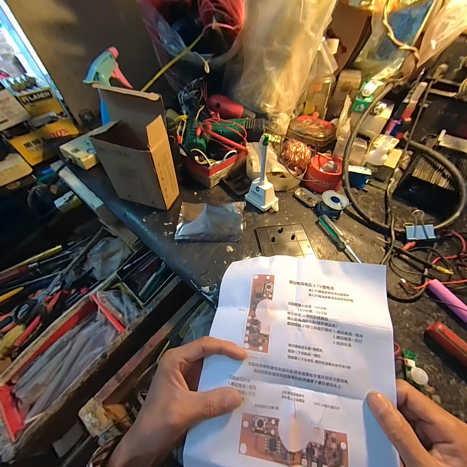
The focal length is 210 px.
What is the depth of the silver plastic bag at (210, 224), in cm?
39.9
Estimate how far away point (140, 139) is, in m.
0.336
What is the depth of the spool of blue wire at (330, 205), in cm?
42.6
